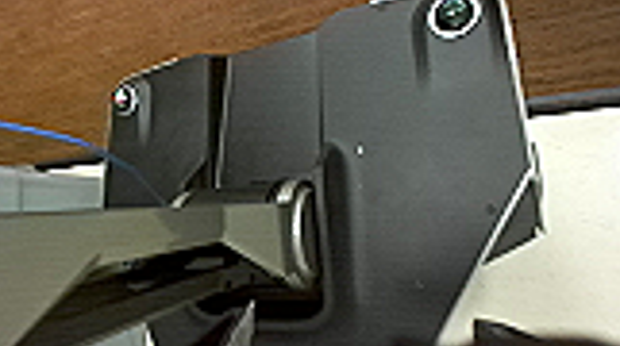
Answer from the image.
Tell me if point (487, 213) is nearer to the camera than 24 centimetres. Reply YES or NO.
NO
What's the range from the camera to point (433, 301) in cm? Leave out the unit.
37.3
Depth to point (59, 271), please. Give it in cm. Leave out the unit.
16.6
